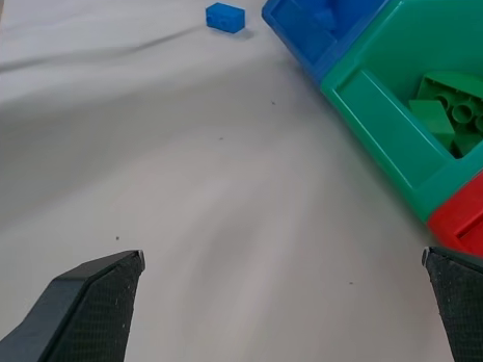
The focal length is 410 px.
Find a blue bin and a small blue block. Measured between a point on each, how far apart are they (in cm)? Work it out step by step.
Blue bin: at (303, 17), depth ≈ 30.4 cm
Small blue block: at (224, 17), depth ≈ 36.9 cm
Offset in the image plane ≈ 7.4 cm
Depth offset = 36.9 − 30.4 = 6.5 cm
Straight-line distance = √(offset in the image plane² + depth offset²) = √(7.4² + 6.5²) = 9.8 cm
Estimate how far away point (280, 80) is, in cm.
32.4
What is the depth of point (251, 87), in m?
0.316
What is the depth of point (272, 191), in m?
0.236
